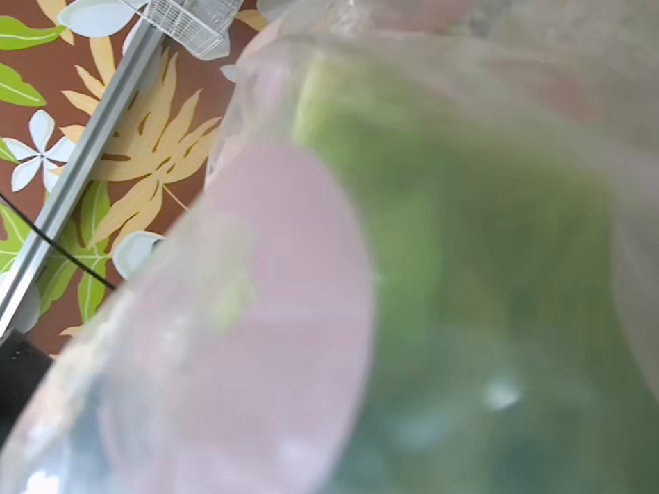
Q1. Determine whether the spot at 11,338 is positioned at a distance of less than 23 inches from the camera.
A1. Yep

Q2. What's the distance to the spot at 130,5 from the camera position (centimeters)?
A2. 56.6

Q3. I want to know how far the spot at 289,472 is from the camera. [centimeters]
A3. 15.4

